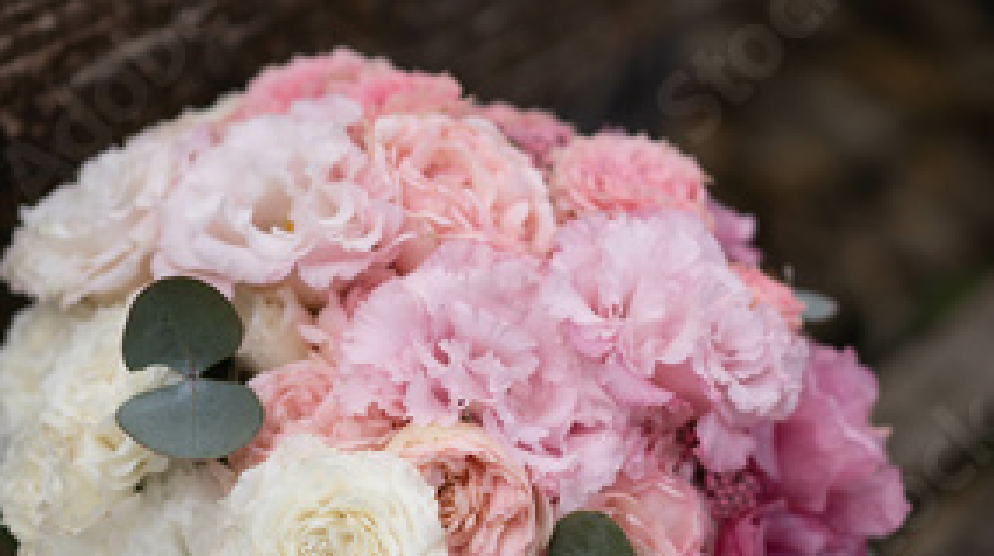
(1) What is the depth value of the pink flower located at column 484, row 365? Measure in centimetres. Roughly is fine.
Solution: 63 cm.
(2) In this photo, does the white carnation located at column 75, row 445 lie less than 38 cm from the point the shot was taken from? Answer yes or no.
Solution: No.
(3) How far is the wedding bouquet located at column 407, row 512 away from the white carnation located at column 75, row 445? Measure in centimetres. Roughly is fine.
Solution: 10 cm.
